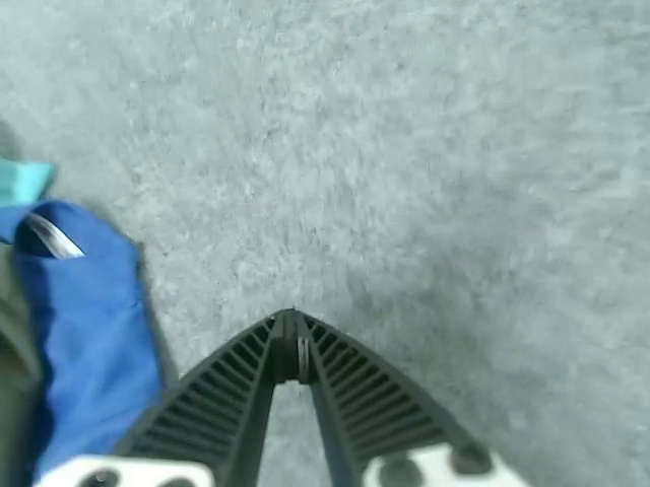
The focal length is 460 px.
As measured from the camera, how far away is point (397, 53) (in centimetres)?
25.1

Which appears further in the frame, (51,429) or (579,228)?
(579,228)

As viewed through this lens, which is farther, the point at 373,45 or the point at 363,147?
the point at 373,45

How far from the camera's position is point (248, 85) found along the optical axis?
9.85 inches

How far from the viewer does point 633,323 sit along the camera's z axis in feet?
0.601

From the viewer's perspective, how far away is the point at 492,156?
21.9 cm

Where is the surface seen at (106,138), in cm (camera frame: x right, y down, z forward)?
(-11.5, -5.6, 24.3)

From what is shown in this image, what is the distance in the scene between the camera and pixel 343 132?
23.2 centimetres

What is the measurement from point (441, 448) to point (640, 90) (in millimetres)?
233

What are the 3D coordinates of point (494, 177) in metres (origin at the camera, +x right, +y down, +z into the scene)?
(0.079, -0.032, 0.214)

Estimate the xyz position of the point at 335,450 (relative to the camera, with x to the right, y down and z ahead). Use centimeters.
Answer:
(0.2, 4.0, 8.8)

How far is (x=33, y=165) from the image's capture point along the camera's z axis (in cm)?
22.8

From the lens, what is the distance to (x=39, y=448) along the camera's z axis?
6.74 inches

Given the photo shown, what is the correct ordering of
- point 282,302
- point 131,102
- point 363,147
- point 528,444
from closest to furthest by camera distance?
point 528,444 < point 282,302 < point 363,147 < point 131,102

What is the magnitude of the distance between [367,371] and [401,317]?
9.2 cm

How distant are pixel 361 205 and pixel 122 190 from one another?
0.389 feet

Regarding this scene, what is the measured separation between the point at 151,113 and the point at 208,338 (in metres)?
0.131

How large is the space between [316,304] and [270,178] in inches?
2.71

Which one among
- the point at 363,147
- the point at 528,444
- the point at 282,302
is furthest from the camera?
the point at 363,147

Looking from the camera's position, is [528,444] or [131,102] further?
[131,102]

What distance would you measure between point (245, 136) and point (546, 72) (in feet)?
0.521

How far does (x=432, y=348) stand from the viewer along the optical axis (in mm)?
186

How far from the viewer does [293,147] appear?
0.758 feet
